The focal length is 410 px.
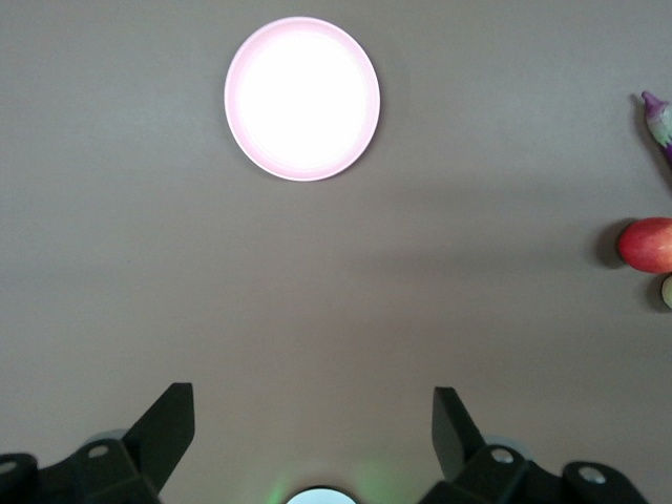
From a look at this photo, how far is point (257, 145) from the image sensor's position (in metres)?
0.542

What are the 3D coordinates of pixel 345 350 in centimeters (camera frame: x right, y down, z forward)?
(1.0, 14.5, 63.2)

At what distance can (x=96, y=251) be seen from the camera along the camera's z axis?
0.585 metres

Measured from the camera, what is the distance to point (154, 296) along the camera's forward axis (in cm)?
60.5

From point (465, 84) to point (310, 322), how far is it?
401 mm

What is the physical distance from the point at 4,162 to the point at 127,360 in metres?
0.327

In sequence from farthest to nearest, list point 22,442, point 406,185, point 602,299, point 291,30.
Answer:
1. point 22,442
2. point 602,299
3. point 406,185
4. point 291,30

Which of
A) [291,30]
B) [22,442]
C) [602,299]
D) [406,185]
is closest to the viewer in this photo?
[291,30]

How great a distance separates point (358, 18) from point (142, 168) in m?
0.351

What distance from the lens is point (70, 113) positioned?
0.538m

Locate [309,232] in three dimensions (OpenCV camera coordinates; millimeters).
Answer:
(-43, -34, 585)

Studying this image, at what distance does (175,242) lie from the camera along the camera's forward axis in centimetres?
58.5

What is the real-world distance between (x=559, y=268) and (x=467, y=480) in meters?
0.594

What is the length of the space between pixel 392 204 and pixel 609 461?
0.588m

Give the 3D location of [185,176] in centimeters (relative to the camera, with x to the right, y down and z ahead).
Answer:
(-21.3, -11.0, 56.2)

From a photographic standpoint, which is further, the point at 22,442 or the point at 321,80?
the point at 22,442

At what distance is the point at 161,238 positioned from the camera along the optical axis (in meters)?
0.583

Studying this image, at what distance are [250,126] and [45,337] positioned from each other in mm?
452

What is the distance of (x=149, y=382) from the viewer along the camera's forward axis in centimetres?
64.0

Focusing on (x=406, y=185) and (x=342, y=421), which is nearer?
(x=406, y=185)

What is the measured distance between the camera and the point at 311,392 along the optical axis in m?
0.649

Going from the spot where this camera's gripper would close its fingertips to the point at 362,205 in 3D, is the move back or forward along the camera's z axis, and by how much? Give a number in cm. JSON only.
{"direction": "forward", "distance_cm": 41.3}

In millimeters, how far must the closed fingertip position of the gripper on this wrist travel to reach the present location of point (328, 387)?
505

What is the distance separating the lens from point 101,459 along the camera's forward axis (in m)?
0.103

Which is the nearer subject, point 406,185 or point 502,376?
point 406,185

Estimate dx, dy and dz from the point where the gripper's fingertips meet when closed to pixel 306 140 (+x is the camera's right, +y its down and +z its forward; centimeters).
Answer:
(-3.4, -21.9, 38.3)

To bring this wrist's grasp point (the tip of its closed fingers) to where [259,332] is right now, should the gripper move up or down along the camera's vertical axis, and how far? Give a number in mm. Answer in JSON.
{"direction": "down", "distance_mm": 54}
